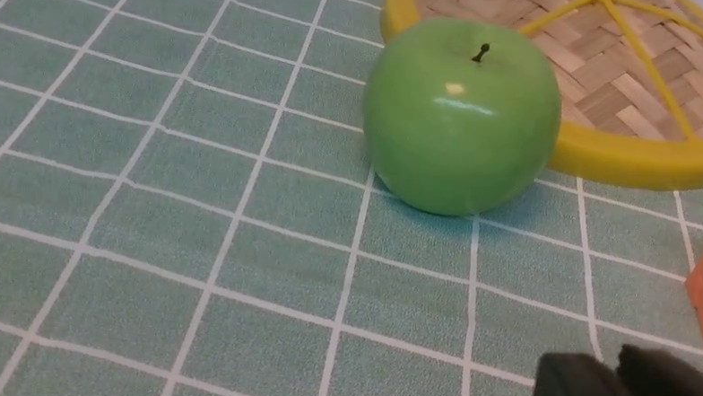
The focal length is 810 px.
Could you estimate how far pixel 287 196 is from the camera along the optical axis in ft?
1.074

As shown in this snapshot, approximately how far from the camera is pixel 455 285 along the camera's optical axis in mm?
316

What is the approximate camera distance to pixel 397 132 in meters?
0.309

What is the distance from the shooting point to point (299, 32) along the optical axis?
1.374ft

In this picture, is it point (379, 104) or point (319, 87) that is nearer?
point (379, 104)

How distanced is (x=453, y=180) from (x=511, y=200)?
6.2 centimetres

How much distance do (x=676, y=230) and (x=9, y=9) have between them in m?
0.323

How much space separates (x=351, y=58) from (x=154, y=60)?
10.1 cm

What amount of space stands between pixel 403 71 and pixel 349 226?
0.065 m

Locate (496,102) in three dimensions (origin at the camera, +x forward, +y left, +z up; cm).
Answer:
(30.1, -5.3, 3.5)

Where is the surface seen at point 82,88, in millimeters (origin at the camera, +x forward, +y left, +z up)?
(343, 116, 47)

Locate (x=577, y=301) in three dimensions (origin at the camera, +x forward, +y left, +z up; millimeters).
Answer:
(327, -89, -41)

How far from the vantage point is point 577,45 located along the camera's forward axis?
1.376 feet

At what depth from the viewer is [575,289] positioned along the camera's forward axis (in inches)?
13.08

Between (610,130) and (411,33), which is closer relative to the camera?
(411,33)

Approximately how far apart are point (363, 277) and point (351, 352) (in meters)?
0.037

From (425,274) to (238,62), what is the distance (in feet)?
0.472

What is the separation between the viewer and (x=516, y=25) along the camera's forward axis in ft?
1.375

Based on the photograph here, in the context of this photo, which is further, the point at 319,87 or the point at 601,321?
the point at 319,87

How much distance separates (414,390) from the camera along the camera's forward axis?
0.901 feet

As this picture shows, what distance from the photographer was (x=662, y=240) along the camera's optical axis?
370 millimetres
